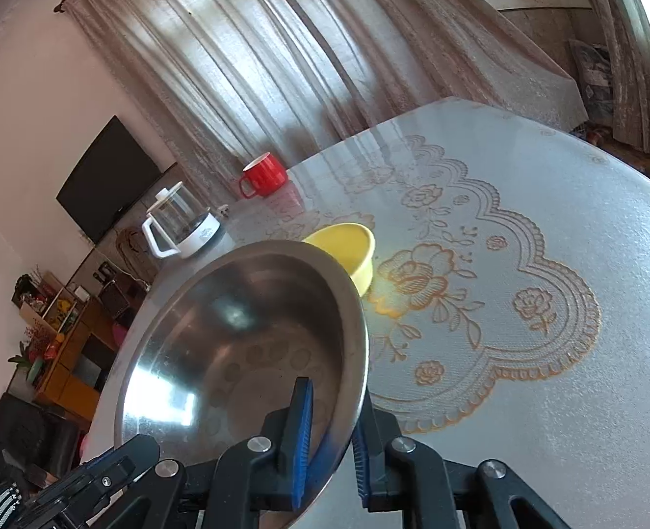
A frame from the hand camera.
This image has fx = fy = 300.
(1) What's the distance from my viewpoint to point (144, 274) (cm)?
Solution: I'd say 223.3 cm.
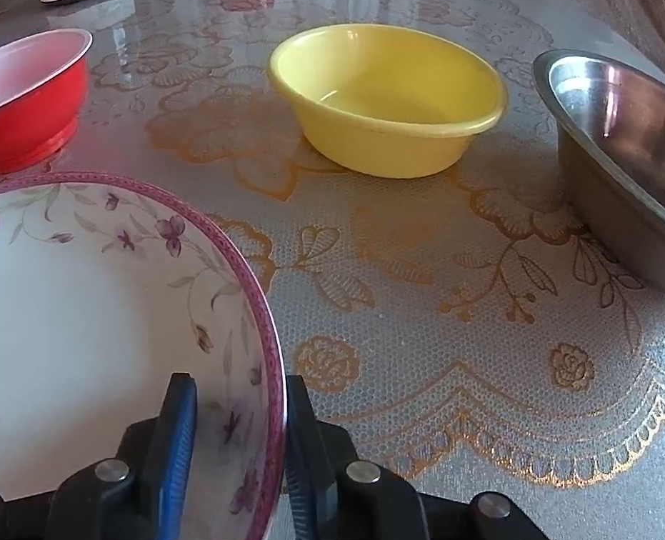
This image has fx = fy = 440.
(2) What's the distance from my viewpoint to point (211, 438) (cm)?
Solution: I'd say 11.7 cm.
